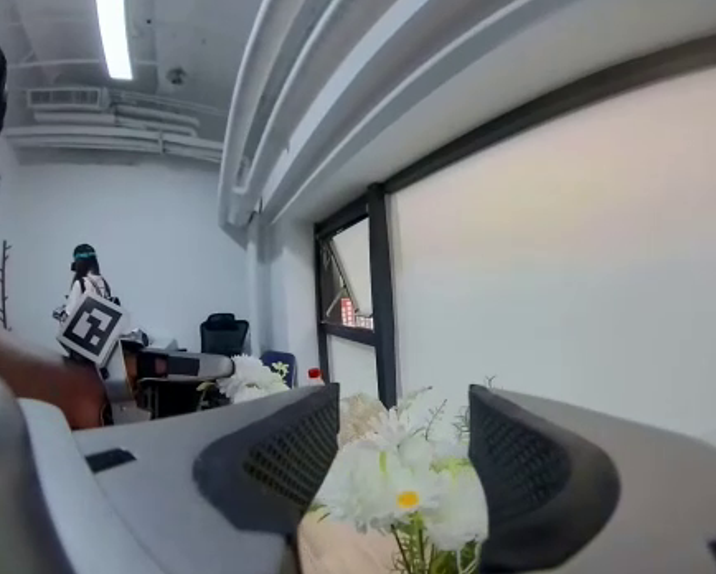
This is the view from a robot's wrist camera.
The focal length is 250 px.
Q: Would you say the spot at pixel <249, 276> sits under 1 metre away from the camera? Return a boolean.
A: False
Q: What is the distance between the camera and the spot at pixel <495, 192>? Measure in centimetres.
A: ~77 centimetres
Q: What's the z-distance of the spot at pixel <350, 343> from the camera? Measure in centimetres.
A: ~169 centimetres
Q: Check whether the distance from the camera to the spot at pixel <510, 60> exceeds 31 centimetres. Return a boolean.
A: True
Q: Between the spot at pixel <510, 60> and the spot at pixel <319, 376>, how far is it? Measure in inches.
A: ~38 inches
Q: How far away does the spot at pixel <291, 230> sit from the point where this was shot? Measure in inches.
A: ~77 inches
